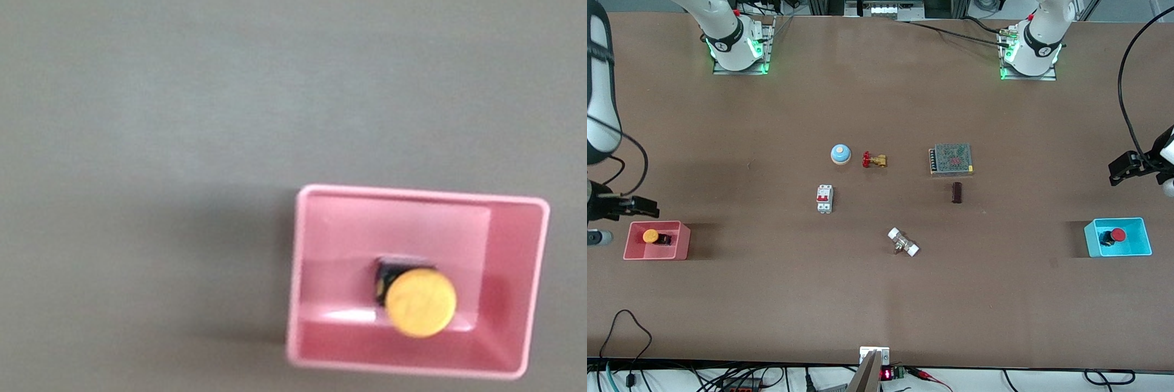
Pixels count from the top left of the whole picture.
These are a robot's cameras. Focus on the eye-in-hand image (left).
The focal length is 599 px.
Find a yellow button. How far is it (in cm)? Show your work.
Location: (419, 302)
Opposite edges: (395, 328), (446, 278)
Size in the image = √((446 − 395)² + (328 − 278)²) = 71 px
Physical size ≈ 4.0 cm
Depth = focal length × physical size ÷ size in the image = 599 × 4.0 ÷ 71 = 33.7 cm
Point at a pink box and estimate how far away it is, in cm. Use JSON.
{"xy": [405, 355], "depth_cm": 38.2}
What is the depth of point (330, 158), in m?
0.409
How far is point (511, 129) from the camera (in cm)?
40.1
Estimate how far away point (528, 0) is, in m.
0.386
